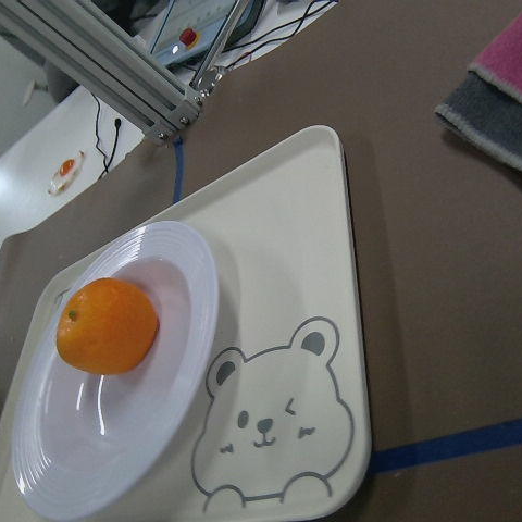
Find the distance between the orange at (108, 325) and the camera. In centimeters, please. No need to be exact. 34 cm
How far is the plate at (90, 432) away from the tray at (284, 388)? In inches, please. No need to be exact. 6 in
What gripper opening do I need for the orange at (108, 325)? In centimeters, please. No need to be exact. 6 cm
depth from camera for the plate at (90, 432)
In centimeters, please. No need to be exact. 35 cm
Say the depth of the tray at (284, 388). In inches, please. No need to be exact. 11 in
